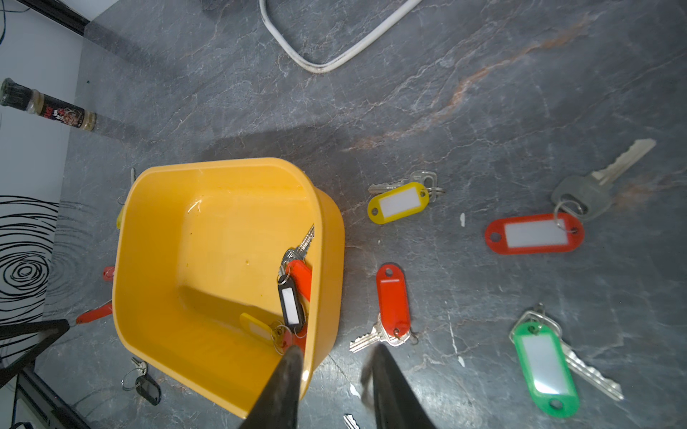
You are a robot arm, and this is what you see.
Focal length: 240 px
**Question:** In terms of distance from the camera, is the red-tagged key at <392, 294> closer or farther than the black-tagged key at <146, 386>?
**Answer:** closer

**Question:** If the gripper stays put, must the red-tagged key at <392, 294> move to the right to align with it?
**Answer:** no

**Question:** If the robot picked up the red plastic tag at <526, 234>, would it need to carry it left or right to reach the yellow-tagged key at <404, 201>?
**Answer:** left

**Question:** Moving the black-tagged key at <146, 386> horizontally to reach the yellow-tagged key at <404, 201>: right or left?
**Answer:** right

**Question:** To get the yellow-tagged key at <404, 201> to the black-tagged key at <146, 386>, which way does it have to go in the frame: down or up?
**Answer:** down

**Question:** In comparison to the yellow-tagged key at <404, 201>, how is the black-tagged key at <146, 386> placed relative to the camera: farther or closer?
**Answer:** farther

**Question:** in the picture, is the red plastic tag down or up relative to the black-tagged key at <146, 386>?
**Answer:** up

